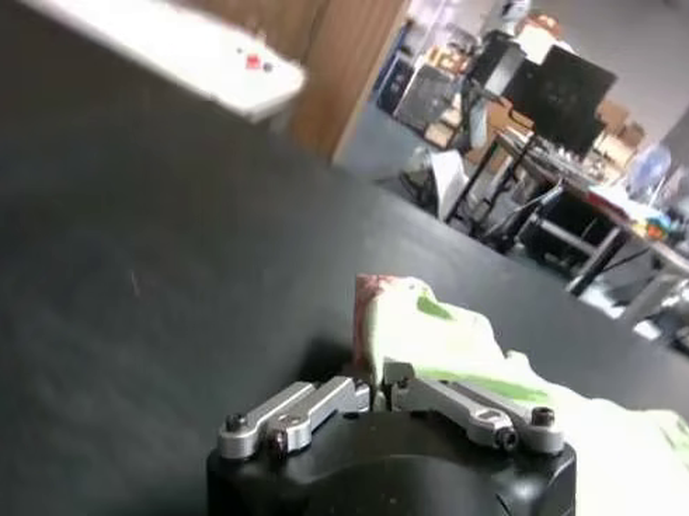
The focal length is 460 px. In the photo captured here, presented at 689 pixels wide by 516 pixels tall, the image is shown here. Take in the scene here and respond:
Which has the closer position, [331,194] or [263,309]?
[263,309]

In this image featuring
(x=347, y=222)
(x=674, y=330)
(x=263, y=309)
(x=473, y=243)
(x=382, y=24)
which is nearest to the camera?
(x=263, y=309)

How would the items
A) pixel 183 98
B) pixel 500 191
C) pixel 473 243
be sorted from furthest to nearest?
pixel 500 191
pixel 473 243
pixel 183 98

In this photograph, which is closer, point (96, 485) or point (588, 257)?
point (96, 485)

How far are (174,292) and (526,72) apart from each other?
2947 mm

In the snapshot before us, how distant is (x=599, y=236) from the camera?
149.66 inches

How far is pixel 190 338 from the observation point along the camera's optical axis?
23.3 cm

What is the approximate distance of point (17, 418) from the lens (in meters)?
0.164

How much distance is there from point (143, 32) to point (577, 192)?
191.0 centimetres

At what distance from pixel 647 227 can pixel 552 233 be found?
7.516 ft

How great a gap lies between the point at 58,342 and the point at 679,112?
7996mm

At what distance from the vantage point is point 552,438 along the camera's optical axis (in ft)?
0.516

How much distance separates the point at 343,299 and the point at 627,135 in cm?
721.4

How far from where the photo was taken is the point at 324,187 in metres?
0.498

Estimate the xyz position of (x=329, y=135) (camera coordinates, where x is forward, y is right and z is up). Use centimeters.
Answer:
(104.4, -3.4, 27.7)

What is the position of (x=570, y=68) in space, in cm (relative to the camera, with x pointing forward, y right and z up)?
(200.4, 100.1, 84.1)

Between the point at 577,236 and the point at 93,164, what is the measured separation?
4107 mm

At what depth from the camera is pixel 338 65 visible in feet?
3.578

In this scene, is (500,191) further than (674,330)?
No

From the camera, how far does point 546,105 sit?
2072 millimetres

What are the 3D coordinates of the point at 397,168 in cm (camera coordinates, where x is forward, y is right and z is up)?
(409.1, 47.6, 79.0)

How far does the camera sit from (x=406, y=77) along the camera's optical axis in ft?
21.143

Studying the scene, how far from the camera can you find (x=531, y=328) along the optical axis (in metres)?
0.450
